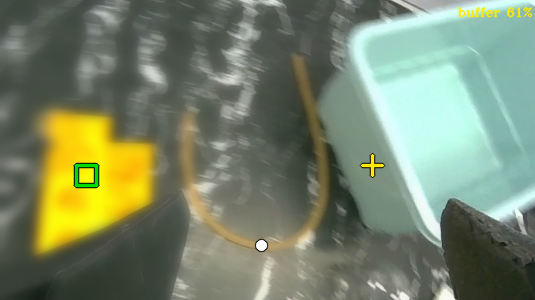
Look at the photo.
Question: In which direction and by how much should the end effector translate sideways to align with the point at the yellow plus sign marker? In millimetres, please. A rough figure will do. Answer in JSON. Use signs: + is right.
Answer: {"right_mm": 56}

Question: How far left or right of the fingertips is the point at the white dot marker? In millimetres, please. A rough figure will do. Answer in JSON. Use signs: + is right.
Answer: {"right_mm": -56}

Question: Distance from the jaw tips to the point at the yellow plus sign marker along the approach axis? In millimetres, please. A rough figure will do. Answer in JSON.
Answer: {"result_mm": 181}

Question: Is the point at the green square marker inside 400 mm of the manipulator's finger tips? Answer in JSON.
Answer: {"result": true}

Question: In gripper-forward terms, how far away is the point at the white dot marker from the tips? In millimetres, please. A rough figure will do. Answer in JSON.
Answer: {"result_mm": 129}

